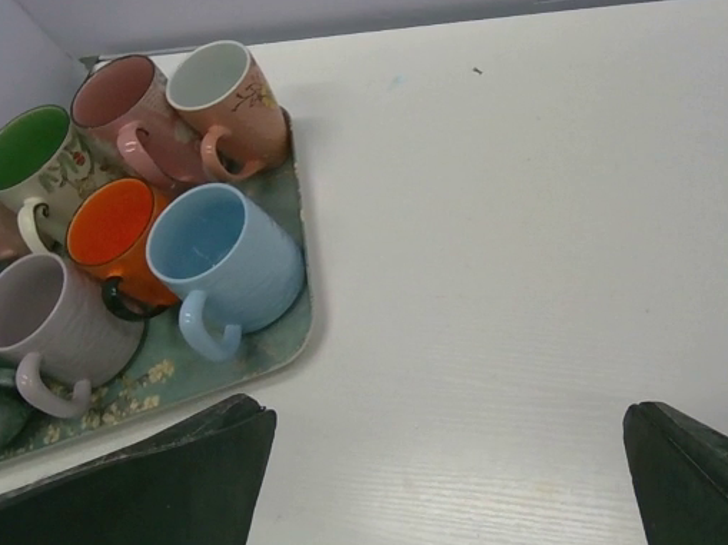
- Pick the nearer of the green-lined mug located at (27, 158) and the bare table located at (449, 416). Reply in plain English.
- Looks like the bare table.
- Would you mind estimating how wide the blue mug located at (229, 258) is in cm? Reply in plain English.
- I'd estimate 9.4 centimetres.
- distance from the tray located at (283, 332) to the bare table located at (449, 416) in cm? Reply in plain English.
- approx 16.7 centimetres
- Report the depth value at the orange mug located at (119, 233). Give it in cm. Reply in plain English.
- About 50.7 centimetres from the camera.
